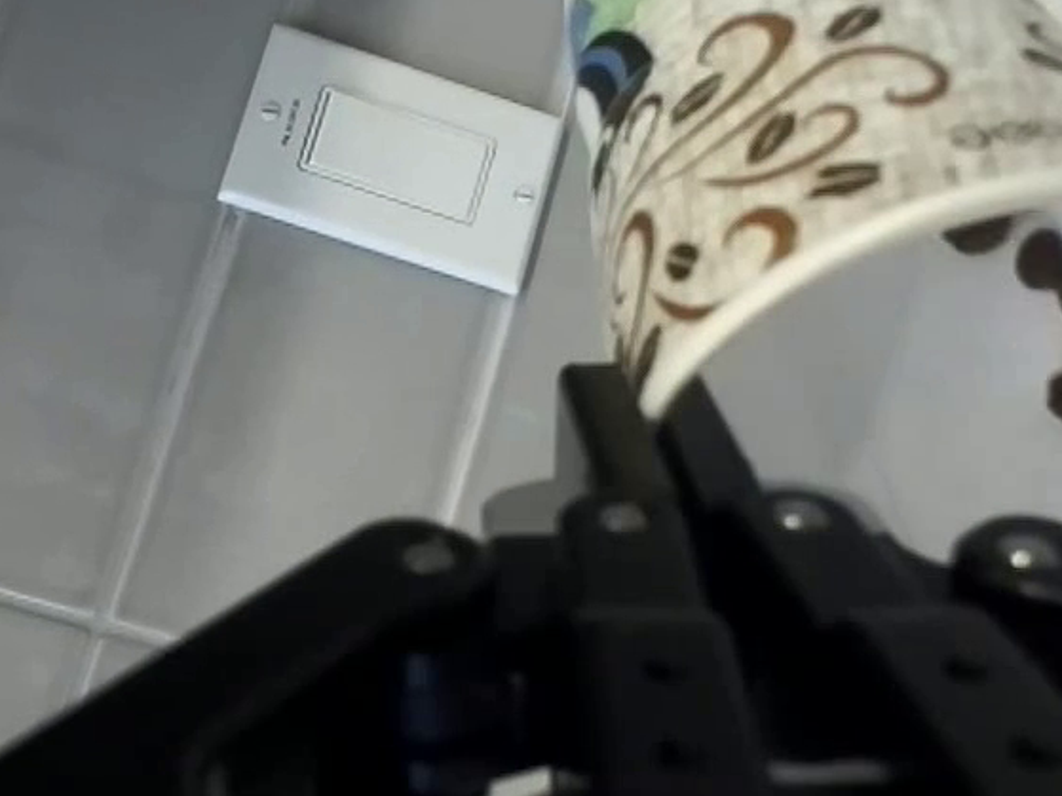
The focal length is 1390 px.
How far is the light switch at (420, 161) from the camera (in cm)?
52.3
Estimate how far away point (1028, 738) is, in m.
0.09
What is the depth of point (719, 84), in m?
0.17
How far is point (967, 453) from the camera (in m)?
0.19
